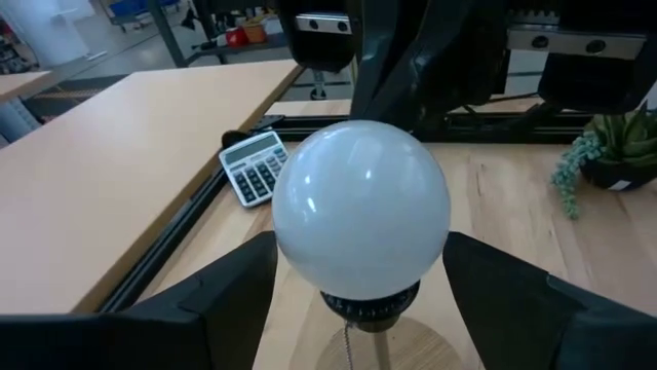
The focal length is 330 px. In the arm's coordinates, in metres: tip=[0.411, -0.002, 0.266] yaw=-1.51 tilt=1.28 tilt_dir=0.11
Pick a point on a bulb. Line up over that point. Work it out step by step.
Bulb: pixel (359, 210)
Spot straight below the gripper: (362, 245)
Error right in the image ~ 0.001 m
Error up in the image ~ -0.006 m (measured parallel to the ground, though from here the point appears above the landing spot)
Image right, in the arm's axes = (cos(yaw), sin(yaw)) = (cos(-1.51), sin(-1.51)) = (0.061, -0.998)
Image up, in the arm's axes = (-sin(yaw), cos(yaw)) = (0.998, 0.061)
Move = error right * image right + error up * image up = 0.001 * (0.061, -0.998) + (-0.006) * (0.998, 0.061) = (-0.006, -0.001) m
Target = tip + move = (0.411, -0.002) + (-0.006, -0.001) = (0.405, -0.003) m
Length of the move = sqrt((-0.006)**2 + (-0.001)**2) = 0.006 m
Lined up to begin with (within 0.02 m)? 0.006 < 0.02, so yes
